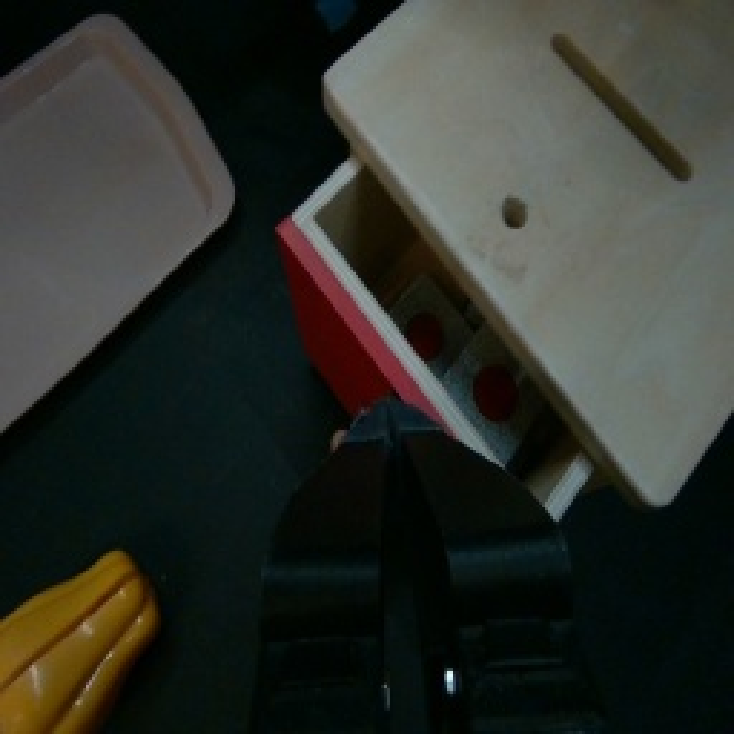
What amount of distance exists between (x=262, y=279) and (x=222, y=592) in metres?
0.131

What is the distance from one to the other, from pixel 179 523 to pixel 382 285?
0.141 meters

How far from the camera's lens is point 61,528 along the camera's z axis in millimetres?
229

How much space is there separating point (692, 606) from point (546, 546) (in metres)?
0.212

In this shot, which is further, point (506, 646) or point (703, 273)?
point (703, 273)

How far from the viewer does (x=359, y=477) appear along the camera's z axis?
9.5cm

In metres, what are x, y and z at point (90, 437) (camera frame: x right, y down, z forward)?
(-0.151, 0.029, 0.241)

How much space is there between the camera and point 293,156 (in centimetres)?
29.3

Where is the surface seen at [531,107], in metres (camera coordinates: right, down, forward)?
(0.059, -0.070, 0.162)

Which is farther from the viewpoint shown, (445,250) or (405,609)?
(405,609)

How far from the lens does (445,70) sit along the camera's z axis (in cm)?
16.5

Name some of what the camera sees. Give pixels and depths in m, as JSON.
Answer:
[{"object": "cream-white cabinet", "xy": [546, 173], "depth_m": 0.155}]

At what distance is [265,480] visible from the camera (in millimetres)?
237

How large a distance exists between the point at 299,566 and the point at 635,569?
0.724 ft

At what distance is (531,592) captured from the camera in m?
0.071

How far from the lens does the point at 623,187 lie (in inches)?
6.06

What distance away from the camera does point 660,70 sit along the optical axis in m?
0.167

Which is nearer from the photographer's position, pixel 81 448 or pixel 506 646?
pixel 506 646
